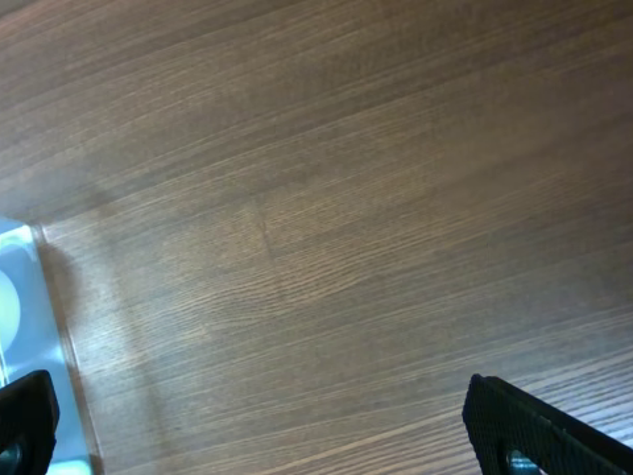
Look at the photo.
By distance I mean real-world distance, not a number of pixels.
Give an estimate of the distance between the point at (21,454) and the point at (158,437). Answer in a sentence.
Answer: The segment joining the point at (21,454) and the point at (158,437) has a length of 33.0 centimeters.
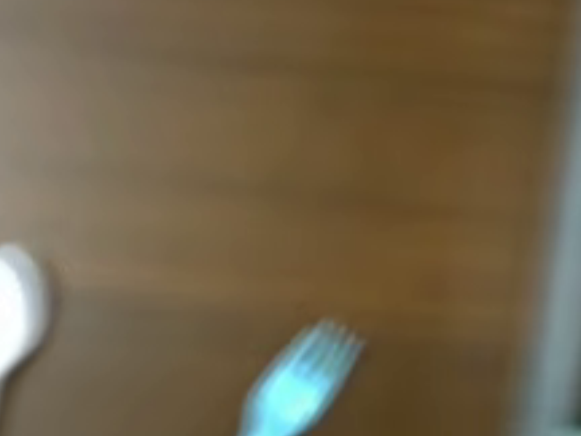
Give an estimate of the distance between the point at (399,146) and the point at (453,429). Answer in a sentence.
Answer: The segment joining the point at (399,146) and the point at (453,429) has a length of 12.6 centimeters.
